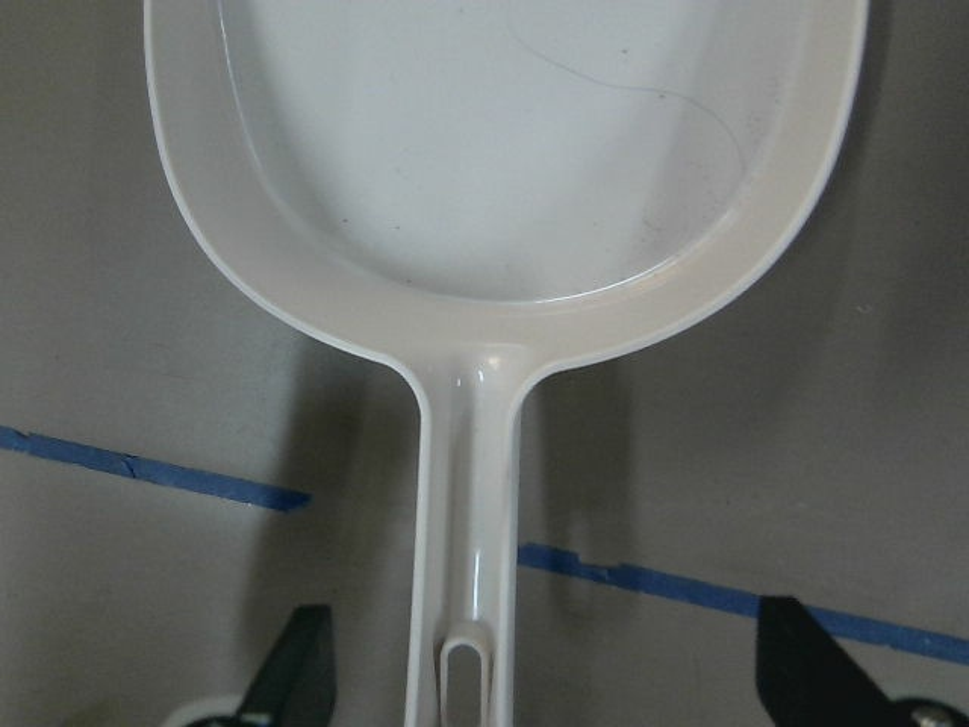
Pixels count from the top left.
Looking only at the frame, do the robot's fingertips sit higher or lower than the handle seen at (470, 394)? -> lower
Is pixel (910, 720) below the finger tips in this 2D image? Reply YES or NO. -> YES
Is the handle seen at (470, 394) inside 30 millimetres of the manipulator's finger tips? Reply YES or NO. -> NO
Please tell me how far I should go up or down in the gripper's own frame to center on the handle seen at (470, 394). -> 42 millimetres up
